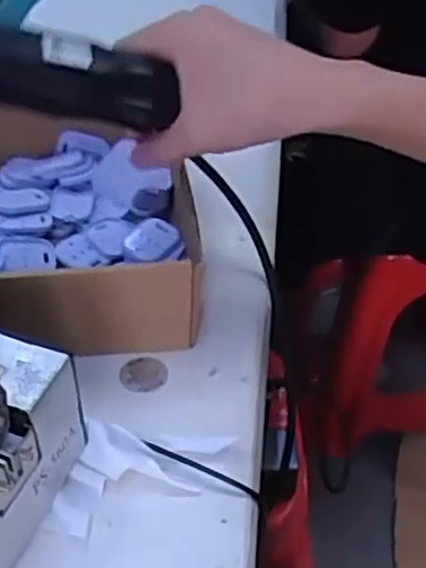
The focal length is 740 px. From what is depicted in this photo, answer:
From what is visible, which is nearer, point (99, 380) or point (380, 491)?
point (99, 380)

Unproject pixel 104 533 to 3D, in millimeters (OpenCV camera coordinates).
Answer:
(-56, 129, 366)

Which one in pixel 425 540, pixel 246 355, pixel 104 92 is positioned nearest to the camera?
pixel 104 92

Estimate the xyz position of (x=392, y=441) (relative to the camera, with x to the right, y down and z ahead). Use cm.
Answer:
(31.3, 27.7, 128.3)

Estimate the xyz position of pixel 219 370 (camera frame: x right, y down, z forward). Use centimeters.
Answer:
(0.4, 5.5, 45.8)

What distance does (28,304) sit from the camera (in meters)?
0.424

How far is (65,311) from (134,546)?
144 mm

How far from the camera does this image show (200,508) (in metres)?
0.382

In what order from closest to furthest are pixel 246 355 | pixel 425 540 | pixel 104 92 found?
pixel 104 92, pixel 246 355, pixel 425 540

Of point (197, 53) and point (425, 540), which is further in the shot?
point (425, 540)

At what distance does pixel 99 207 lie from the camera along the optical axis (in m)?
0.552

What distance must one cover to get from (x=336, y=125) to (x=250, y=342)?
143 mm

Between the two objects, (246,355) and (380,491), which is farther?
(380,491)

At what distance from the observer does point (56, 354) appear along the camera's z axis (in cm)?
35.2

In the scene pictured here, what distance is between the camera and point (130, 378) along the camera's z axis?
0.451 m

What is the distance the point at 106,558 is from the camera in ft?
1.167

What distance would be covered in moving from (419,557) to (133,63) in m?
1.003

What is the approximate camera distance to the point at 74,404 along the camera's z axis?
0.373 m

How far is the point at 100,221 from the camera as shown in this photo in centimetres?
54.9

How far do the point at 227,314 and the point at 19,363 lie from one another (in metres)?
0.189

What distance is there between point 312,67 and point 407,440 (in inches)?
38.55

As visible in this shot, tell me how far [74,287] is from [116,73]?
11.8 cm

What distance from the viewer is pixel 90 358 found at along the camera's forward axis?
457 mm
